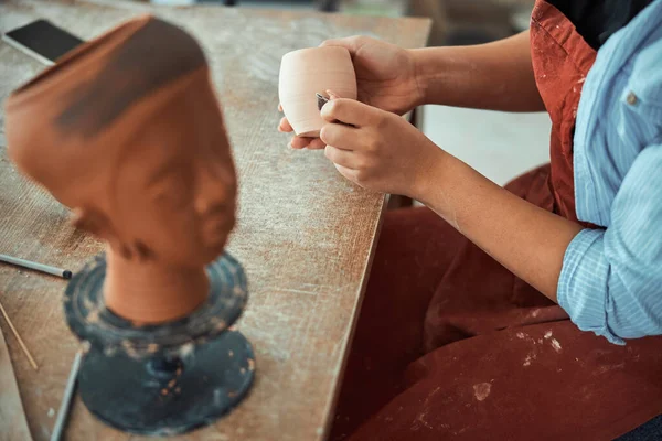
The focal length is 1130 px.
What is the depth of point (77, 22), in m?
1.474
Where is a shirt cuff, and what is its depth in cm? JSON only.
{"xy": [586, 283], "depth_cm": 105.2}
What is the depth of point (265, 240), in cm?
110.3
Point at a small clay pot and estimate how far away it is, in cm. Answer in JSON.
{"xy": [312, 82], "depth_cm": 113.8}
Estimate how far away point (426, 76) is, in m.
1.296
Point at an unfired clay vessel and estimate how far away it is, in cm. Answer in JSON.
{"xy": [134, 161], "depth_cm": 85.8}
